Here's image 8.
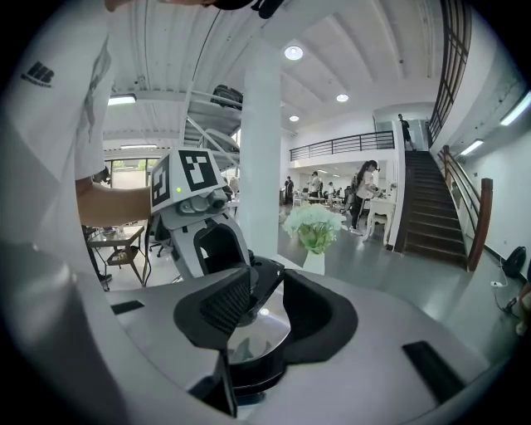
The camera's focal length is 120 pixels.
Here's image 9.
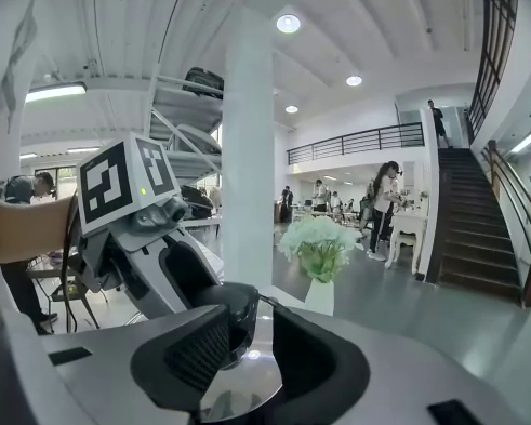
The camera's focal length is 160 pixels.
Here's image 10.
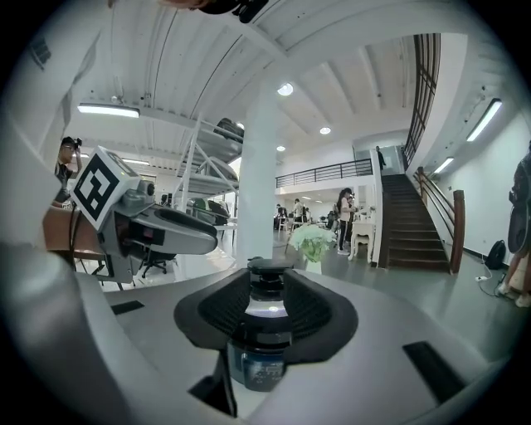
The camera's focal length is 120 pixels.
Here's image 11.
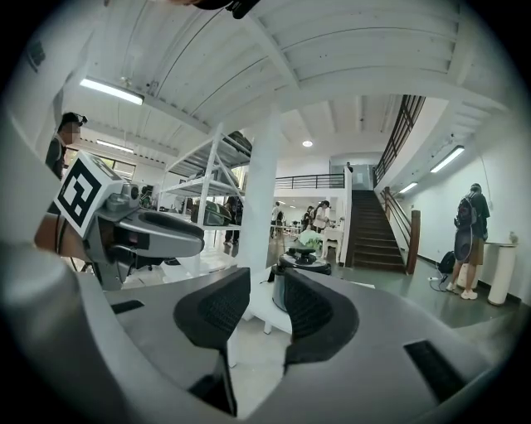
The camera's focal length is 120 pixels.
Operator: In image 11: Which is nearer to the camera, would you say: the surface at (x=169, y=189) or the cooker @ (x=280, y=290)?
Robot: Closer: the cooker @ (x=280, y=290)
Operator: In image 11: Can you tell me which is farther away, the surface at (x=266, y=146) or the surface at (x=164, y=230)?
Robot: The surface at (x=266, y=146) is more distant.
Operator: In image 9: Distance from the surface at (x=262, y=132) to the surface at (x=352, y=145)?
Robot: It's about 650 cm.
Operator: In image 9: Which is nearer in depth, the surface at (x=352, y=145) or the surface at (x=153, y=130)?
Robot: Should be the surface at (x=153, y=130).
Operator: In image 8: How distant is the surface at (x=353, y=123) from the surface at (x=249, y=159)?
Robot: Straight line: 705 cm.
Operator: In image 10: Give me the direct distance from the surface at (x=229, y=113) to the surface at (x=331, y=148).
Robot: My estimate is 644 cm.
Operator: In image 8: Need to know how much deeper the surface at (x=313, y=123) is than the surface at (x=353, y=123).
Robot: Just about 141 cm.
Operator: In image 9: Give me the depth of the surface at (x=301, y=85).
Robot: I'd say 565 cm.
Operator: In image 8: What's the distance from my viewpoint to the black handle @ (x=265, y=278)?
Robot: I'd say 18 cm.
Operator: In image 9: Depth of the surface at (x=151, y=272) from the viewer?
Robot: Roughly 11 cm from the viewpoint.
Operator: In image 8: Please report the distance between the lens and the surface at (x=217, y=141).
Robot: It's roughly 101 cm from the lens.
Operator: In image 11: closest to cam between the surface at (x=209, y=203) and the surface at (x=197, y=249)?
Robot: It's the surface at (x=197, y=249).
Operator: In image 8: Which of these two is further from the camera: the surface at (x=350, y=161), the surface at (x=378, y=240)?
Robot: The surface at (x=350, y=161) is the farther one.
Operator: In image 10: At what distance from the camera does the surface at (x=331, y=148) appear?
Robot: I'd estimate 631 cm.
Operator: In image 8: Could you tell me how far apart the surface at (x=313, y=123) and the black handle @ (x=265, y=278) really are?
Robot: Roughly 826 cm in a straight line.
